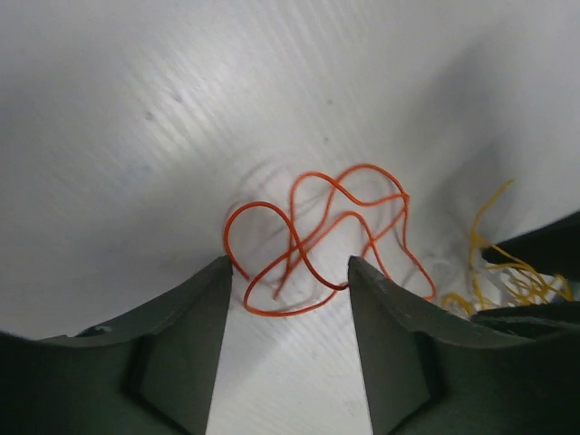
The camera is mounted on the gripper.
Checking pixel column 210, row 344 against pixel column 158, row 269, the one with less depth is pixel column 210, row 344.
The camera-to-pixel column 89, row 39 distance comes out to 11.1 cm.
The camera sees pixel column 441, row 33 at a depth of 17.7 cm.
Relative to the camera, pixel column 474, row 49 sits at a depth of 19.1 cm.
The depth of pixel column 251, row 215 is 15.2 cm.
